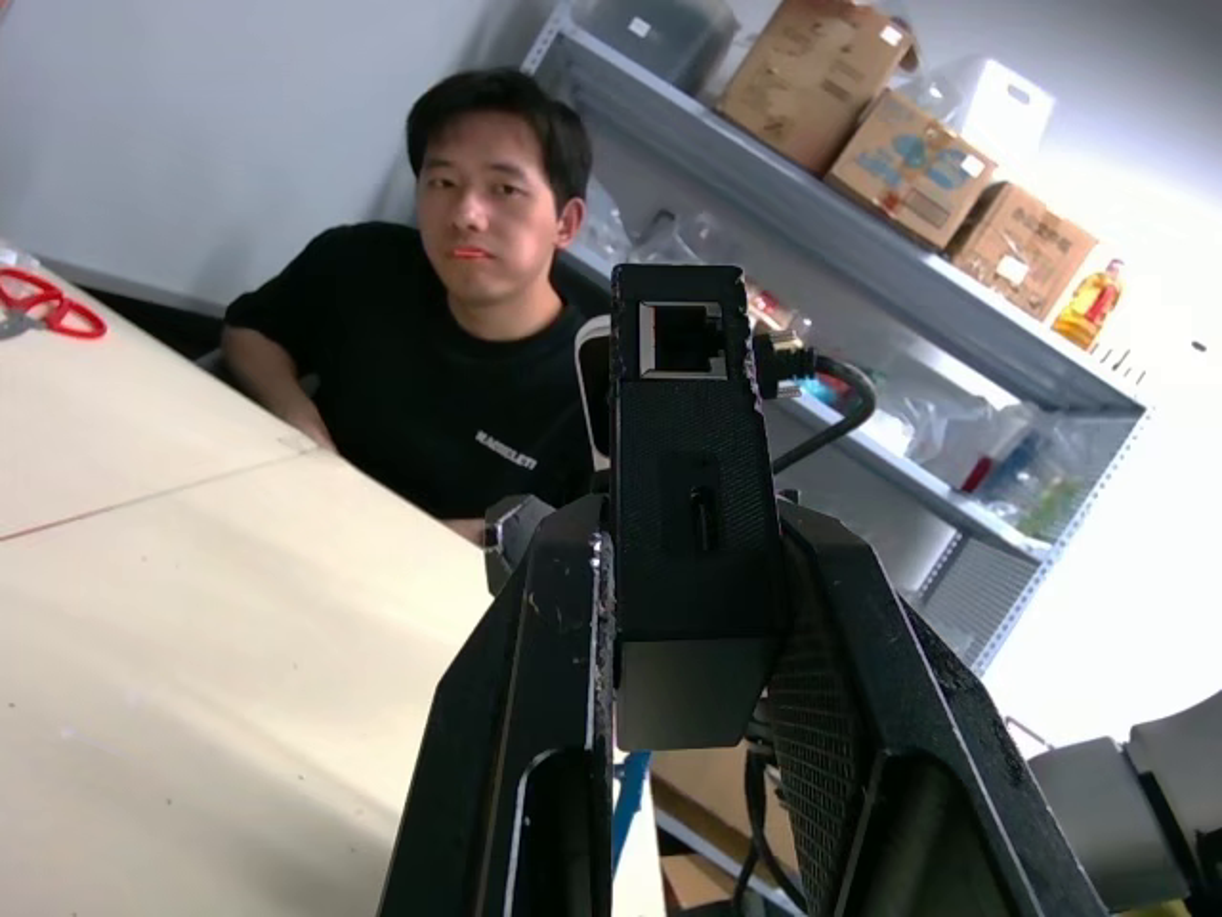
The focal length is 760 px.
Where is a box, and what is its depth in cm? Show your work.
Location: (905, 163)
Opposite edges: (855, 132), (969, 210)
Size in the image = sqrt((969 - 855)^2 + (210 - 132)^2) = 138 px
Physical size ≈ 25.6 cm
Distance from the camera = focal length * physical size / size in the image = 760 * 25.6 / 138 = 141.0 cm
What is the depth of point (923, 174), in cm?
139.2
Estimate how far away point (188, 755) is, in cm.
30.8
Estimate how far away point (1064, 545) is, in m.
1.402
